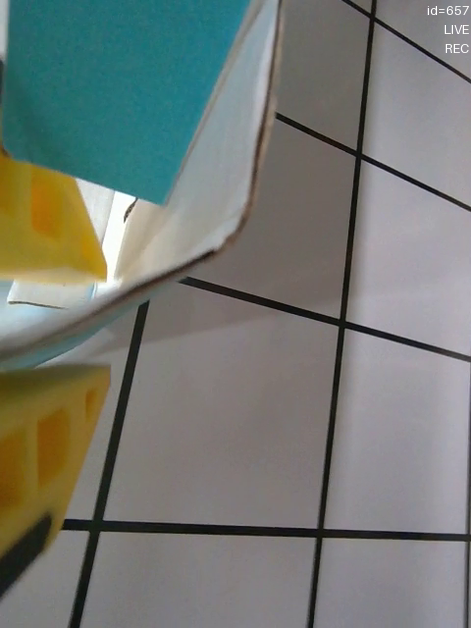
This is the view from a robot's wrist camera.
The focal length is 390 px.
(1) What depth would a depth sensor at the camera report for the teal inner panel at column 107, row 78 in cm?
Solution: 4.8 centimetres
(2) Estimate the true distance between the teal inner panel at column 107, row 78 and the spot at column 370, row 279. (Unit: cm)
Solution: 18.7 centimetres
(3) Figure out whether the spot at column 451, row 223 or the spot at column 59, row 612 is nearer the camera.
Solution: The spot at column 59, row 612
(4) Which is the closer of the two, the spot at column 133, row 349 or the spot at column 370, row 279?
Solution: The spot at column 133, row 349
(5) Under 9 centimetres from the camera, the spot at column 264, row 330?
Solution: Nope
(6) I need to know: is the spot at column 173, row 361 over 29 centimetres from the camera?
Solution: Nope
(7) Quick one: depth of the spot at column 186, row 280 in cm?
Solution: 16.9 centimetres
